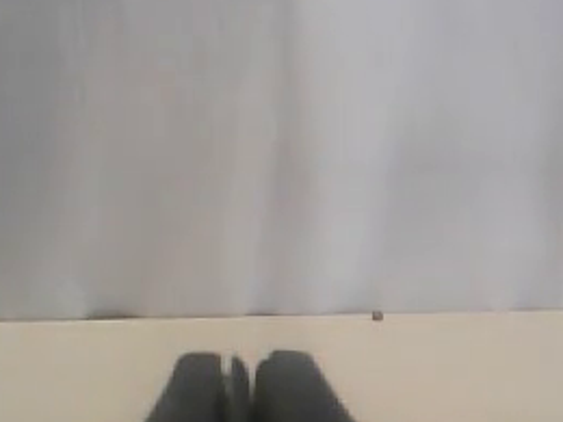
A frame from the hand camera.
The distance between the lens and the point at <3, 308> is 72.8 centimeters.
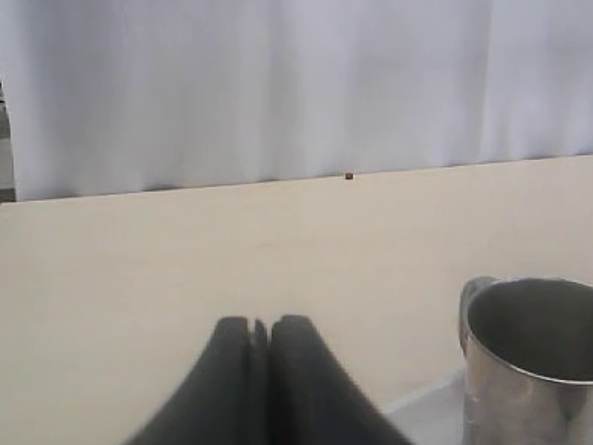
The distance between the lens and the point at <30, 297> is 56.4 centimeters.
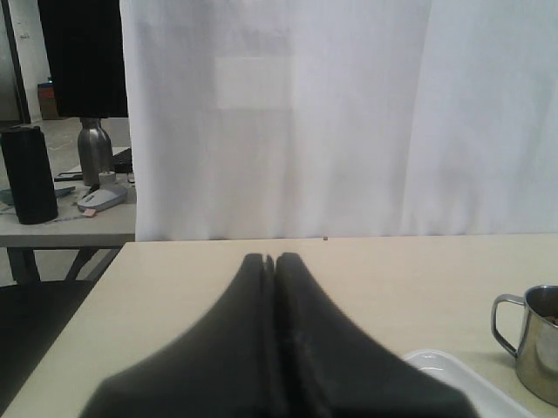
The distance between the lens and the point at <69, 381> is 43.4 centimeters.
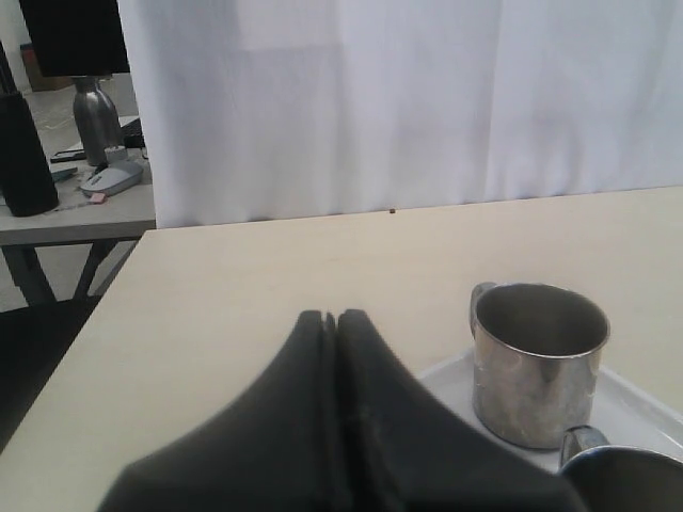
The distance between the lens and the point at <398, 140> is 66.2 centimeters.
